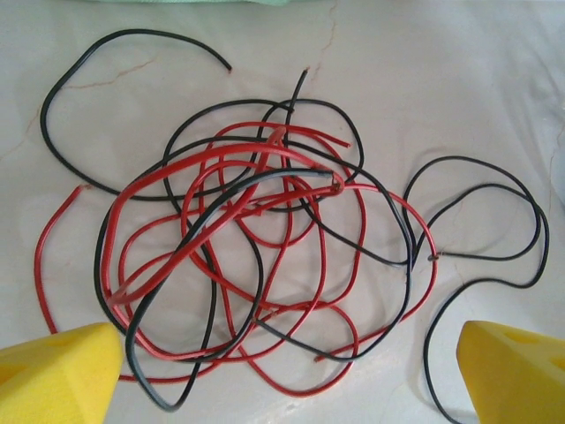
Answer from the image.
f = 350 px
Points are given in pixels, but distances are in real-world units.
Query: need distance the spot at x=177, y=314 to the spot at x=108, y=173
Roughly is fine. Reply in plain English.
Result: Going straight from the spot at x=177, y=314 to the spot at x=108, y=173 covers 10 cm.
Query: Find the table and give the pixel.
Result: x=441, y=79
